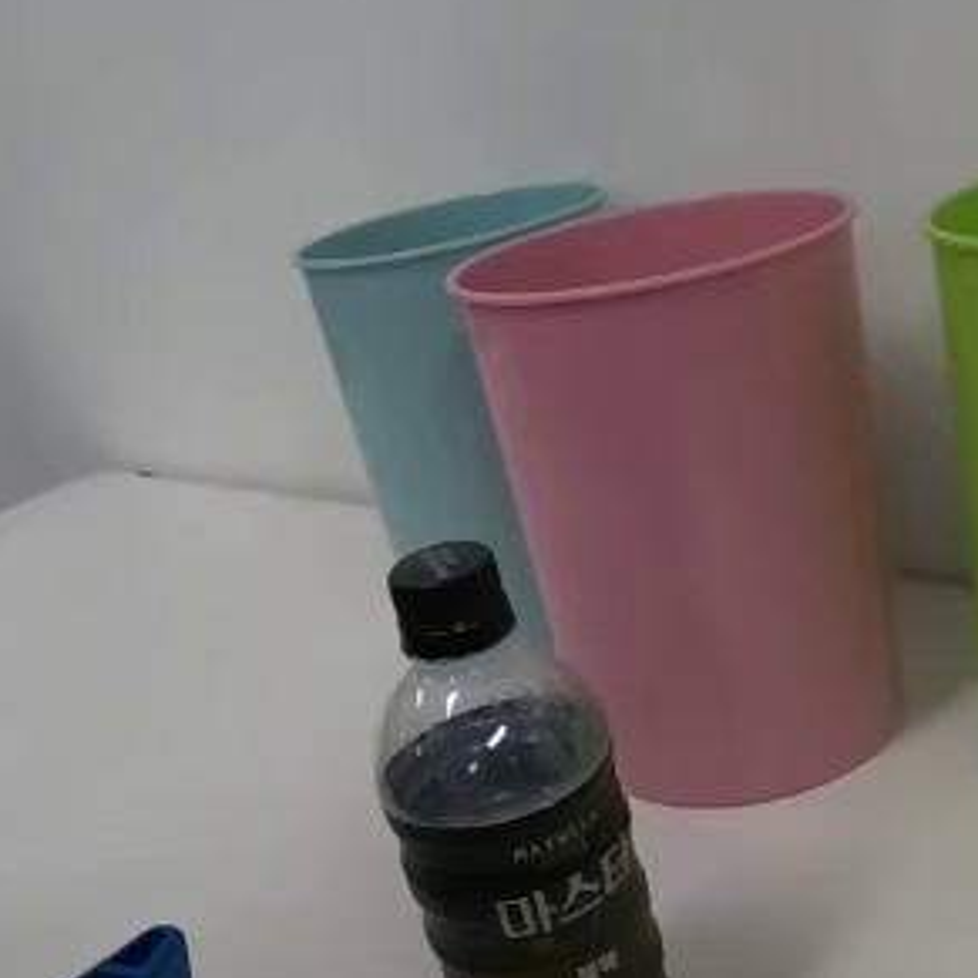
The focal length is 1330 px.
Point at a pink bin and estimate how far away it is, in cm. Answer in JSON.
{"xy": [687, 445], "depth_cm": 48.0}
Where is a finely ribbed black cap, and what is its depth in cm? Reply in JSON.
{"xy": [438, 603], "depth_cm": 34.7}
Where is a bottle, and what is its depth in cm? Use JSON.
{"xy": [502, 794], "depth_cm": 35.5}
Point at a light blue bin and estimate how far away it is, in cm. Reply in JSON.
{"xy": [401, 354], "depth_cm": 62.8}
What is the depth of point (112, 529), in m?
1.04
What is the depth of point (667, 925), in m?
0.49
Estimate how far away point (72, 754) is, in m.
0.70
